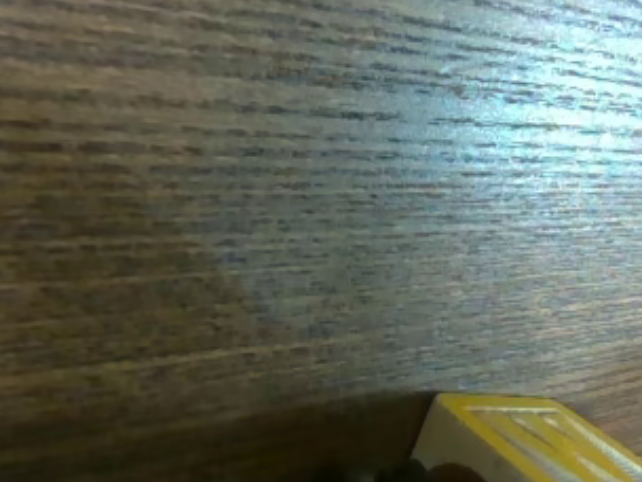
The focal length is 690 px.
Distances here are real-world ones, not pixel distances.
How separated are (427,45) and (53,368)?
5.5 centimetres

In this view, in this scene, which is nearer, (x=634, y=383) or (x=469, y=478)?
(x=469, y=478)

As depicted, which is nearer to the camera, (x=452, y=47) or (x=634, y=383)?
(x=452, y=47)

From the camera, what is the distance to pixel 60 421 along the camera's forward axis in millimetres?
76

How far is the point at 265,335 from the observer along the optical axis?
0.278 ft

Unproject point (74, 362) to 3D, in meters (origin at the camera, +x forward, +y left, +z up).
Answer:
(0.075, 0.026, -0.013)

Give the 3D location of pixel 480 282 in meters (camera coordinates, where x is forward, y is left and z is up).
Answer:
(0.099, -0.023, -0.006)

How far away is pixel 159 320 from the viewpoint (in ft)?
0.255

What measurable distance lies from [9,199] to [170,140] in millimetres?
16

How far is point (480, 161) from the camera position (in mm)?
91

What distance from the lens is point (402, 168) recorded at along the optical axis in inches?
3.38

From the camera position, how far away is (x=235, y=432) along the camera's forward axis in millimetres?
87

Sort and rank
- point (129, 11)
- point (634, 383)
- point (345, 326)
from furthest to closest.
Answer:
1. point (634, 383)
2. point (345, 326)
3. point (129, 11)

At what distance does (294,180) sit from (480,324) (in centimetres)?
4.0

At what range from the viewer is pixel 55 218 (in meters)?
0.069

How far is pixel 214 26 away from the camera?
0.070 meters

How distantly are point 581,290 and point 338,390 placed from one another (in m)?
0.046

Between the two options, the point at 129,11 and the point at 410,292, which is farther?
the point at 410,292

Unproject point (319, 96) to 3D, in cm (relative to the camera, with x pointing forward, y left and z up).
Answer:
(7.8, 0.0, 1.6)

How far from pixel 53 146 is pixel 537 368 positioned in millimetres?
81

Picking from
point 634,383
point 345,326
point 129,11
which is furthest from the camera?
point 634,383

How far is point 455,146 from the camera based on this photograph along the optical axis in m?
0.089

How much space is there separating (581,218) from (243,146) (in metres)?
0.057
